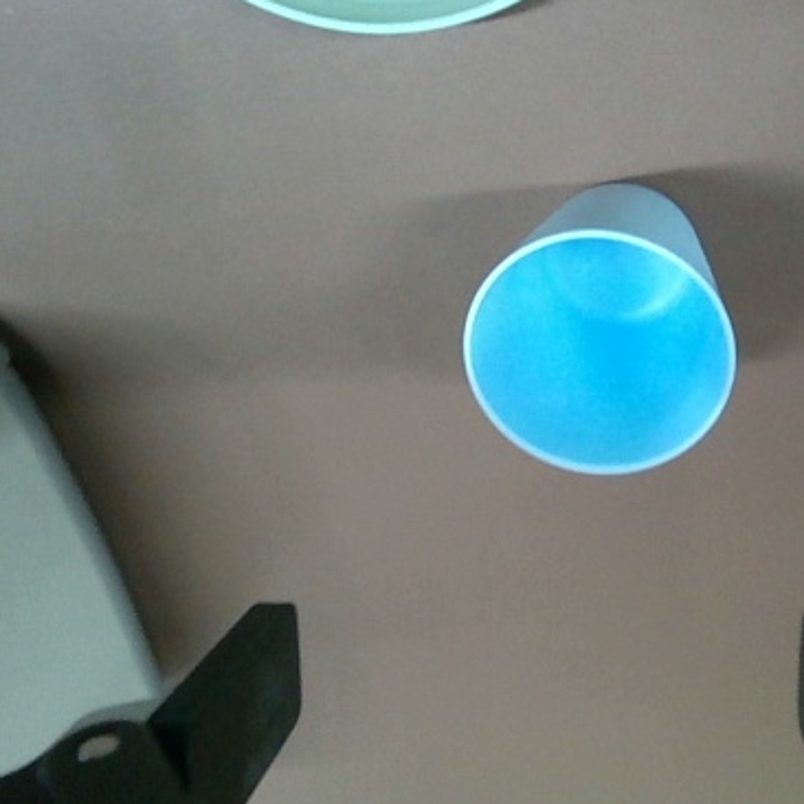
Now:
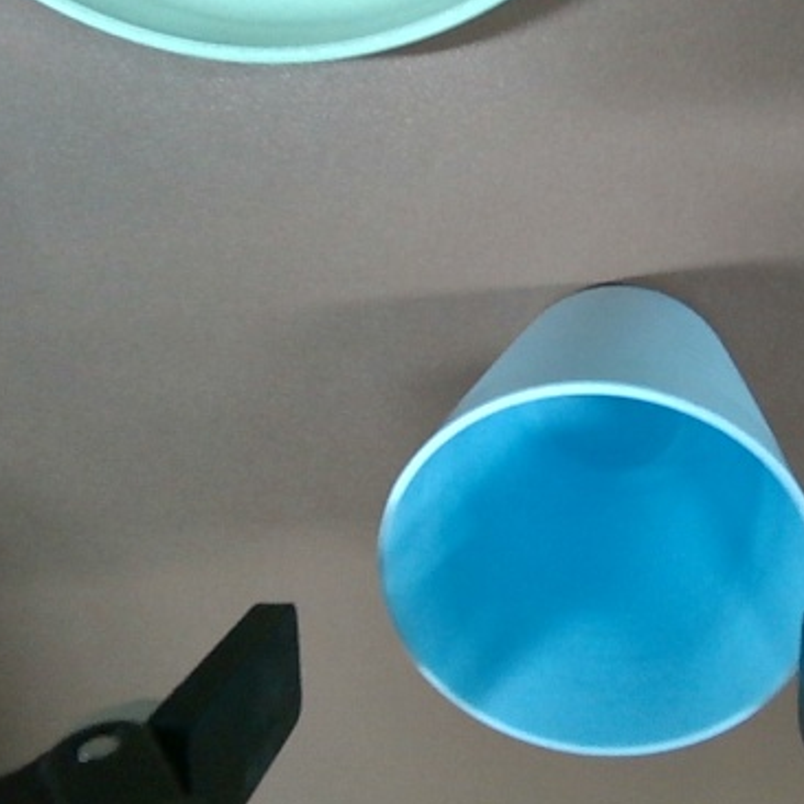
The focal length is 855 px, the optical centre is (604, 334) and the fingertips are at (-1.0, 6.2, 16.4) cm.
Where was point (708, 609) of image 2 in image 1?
[672, 392]
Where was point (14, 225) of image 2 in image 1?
[194, 144]
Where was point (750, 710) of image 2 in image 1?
[692, 439]
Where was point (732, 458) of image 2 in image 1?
[690, 294]
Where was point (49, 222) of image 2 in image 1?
[219, 142]
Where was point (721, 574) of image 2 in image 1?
[683, 371]
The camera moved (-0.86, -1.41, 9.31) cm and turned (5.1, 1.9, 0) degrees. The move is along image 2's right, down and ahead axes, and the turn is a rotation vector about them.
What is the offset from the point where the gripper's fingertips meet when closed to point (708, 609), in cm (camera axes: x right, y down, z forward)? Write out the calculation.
In image 1: (672, 392)
Lens distortion: small
Corrected for the turn = (672, 392) rotated by (-5.1, -1.9, 0) degrees = (644, 469)
Disparity in y = 469 − 609 = -140 px
Pixels from centre = 469 − 334 = 135 px
Depth = (focal length × move down − pixels from centre × move ahead) / disparity = (855 × (-1.41) − 135 × 9.31) / (-140) = (-1205.55 − 1256.85) / (-140) = -2462.4 / (-140) = 17.6 cm
Right of the camera = (x − centre x) × depth / focal length = (708 − 604) × 17.6 / 855 = 2.1 cm
Down from the camera = (y − centre y) × depth / focal length = (609 − 334) × 17.6 / 855 = 5.7 cm
Offset = (right, down, depth) − fingertips = (2.1, 5.7, 17.6) − (-1.0, 6.2, 16.4) = (3.1, -0.5, 1.2) cm
Between the fingers? maybe
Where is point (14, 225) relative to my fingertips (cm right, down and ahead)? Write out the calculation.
In image 1: (194, 144)
Lens distortion: small
Corrected for the turn = (194, 144) rotated by (-5.1, -1.9, 0) degrees = (165, 220)
Disparity in x = 165 − 14 = 151 px
Pixels from centre = 165 − 604 = -439 px
Depth = (focal length × move right − pixels from centre × move ahead) / disparity = (855 × (-0.86) − (-439) × 9.31) / 151 = (-735.3 − (-4087.09)) / 151 = 3351.79 / 151 = 22.2 cm
Right of the camera ≈ -15.5 cm
Down from the camera ≈ -2.9 cm
Offset = (right, down, depth) − fingertips = (-15.5, -2.9, 22.2) − (-1.0, 6.2, 16.4) = (-14.5, -9.1, 5.8) cm
Between the fingers? no
